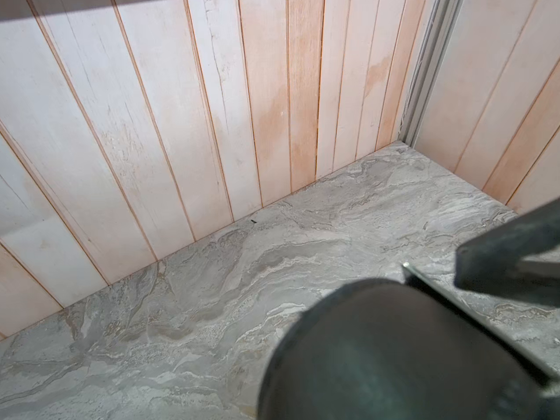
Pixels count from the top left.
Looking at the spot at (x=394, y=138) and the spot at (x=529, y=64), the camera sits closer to the spot at (x=529, y=64).
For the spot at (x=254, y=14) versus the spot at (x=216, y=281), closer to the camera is the spot at (x=254, y=14).
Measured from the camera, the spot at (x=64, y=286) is 43.3 cm away.
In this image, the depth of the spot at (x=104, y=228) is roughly 42.4 cm.
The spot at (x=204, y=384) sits 36.8 cm from the camera.
